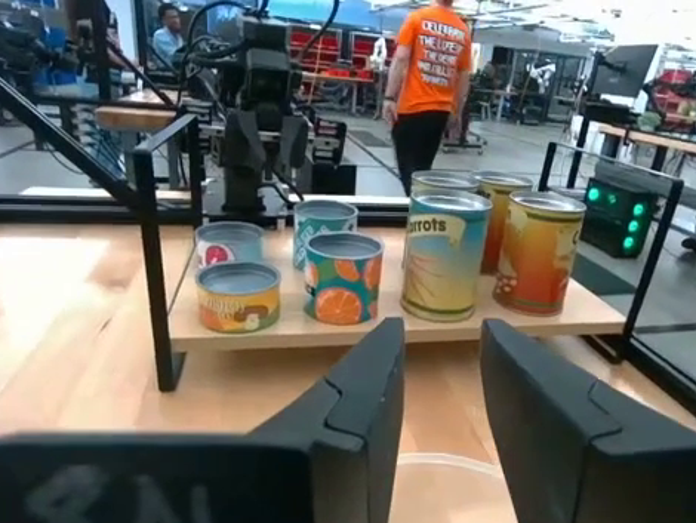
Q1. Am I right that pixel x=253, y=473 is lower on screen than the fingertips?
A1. yes

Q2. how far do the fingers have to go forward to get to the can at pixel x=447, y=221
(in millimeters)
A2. 270

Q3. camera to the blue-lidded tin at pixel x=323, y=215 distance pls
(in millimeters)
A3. 472

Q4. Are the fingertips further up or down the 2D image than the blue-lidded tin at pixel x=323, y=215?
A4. down

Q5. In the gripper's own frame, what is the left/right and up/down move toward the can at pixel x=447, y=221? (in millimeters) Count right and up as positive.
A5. (30, -43)

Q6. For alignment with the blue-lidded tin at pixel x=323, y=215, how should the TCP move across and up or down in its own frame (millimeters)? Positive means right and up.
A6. (-83, -63)

